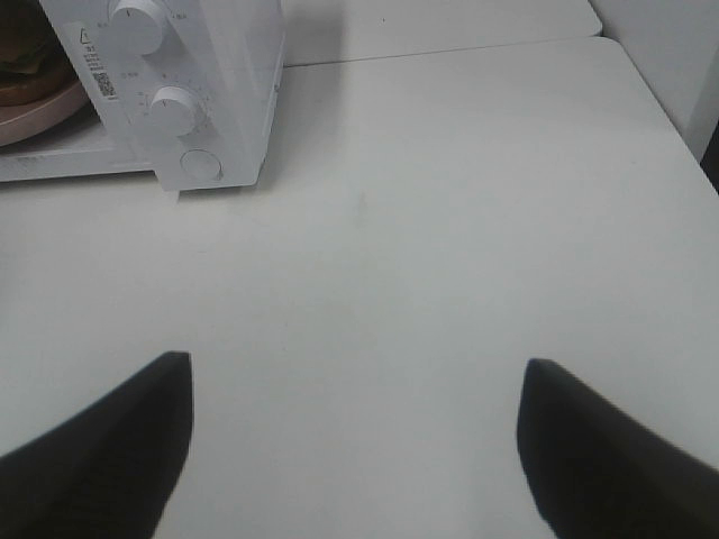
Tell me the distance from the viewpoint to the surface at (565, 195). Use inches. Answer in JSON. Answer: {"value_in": 19.4}
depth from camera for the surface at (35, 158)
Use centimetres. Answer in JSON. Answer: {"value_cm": 53.1}
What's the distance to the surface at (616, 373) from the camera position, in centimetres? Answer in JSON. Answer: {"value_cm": 37.6}
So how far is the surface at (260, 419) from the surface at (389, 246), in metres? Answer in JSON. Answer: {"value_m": 0.177}
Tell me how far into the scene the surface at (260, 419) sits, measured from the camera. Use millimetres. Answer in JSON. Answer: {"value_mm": 386}
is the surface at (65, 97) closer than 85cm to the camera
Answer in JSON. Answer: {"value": true}
